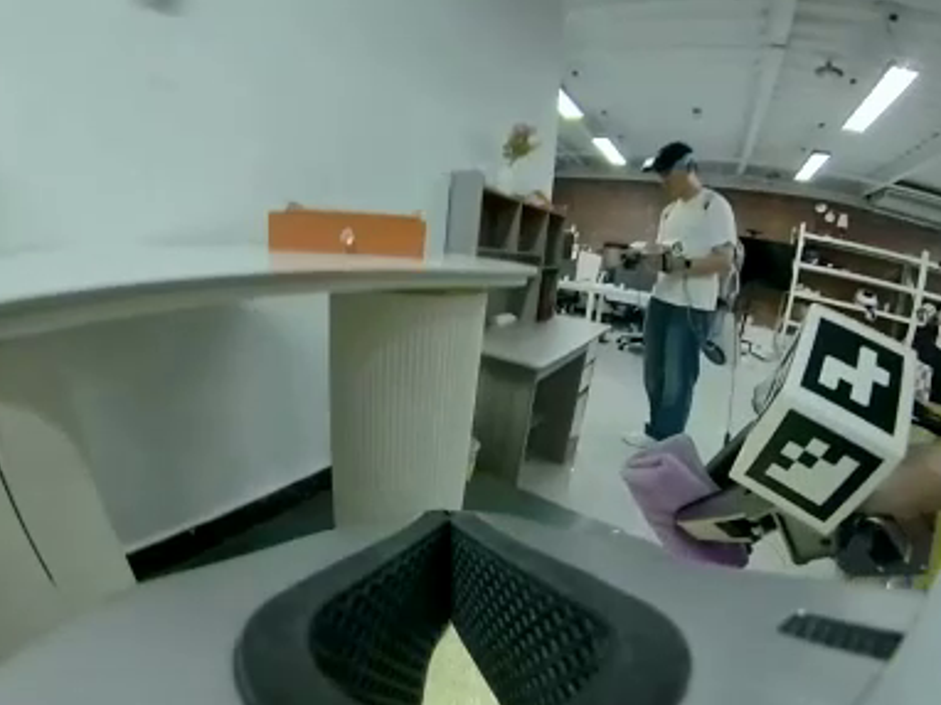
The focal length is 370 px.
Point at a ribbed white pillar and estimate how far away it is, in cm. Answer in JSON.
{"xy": [405, 353], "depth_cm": 56.9}
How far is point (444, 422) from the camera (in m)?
0.64
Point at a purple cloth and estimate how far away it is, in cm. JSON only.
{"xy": [666, 474], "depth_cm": 24.9}
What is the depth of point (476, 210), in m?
1.26
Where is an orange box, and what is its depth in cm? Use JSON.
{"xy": [299, 230], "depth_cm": 52.3}
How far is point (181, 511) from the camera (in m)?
0.73
